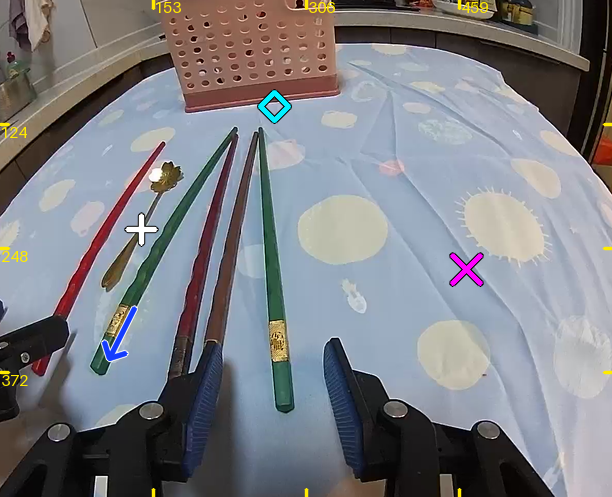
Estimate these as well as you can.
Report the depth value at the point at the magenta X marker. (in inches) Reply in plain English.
6.2 inches.
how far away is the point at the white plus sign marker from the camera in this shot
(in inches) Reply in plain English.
About 7.8 inches from the camera.
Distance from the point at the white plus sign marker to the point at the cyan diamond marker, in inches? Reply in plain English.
Roughly 8.0 inches.
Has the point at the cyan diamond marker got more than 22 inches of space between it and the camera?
No
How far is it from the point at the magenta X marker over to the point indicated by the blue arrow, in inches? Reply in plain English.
Straight line: 7.5 inches.
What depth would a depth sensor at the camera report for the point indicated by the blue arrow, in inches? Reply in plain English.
Approximately 5.2 inches.
